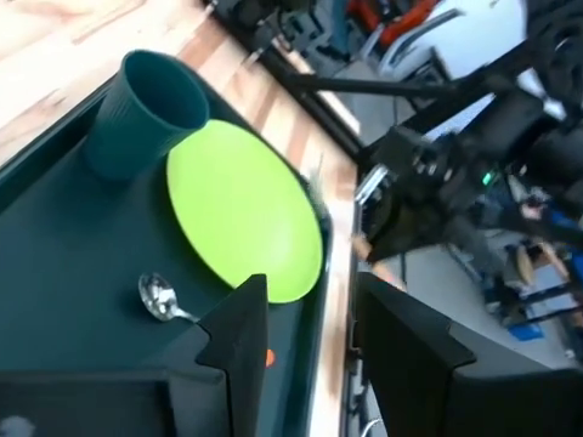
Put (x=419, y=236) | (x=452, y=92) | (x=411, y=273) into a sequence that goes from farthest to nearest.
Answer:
1. (x=411, y=273)
2. (x=452, y=92)
3. (x=419, y=236)

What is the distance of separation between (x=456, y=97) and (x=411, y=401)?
0.785 m

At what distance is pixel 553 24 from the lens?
0.343 m

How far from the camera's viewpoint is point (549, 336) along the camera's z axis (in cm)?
440.0

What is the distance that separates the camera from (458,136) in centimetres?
37.2

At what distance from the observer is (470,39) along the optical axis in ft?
14.027

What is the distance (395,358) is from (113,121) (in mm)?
307

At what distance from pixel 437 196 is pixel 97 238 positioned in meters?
0.303

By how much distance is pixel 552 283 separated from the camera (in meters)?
3.961

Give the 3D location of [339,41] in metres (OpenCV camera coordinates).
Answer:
(0.397, -1.475, 3.313)

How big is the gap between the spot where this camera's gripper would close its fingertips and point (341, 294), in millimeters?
492

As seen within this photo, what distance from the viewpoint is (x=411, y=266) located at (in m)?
3.379

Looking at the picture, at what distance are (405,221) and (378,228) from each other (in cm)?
3.5

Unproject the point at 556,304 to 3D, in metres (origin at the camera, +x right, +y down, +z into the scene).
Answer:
(2.626, 0.851, 3.972)

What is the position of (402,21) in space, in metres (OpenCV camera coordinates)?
(0.812, -1.448, 2.923)

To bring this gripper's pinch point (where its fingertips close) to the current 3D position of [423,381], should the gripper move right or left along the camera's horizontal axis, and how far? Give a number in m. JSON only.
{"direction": "right", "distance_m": 0.017}

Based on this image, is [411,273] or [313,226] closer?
[313,226]

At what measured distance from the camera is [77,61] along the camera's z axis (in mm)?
411

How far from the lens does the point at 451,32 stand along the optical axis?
4285mm

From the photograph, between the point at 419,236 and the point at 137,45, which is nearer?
the point at 419,236

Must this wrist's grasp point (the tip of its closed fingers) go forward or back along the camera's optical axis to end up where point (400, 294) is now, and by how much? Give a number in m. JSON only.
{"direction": "back", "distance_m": 0.019}

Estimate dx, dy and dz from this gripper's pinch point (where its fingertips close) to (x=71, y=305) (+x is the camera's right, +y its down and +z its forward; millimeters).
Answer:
(-175, 47, 183)

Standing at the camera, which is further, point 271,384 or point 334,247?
point 334,247

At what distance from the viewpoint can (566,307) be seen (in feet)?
12.829

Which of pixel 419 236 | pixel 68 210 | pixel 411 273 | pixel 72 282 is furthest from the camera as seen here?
pixel 411 273

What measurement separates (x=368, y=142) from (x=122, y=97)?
0.682 meters

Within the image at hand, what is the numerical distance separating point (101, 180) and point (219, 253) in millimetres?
139
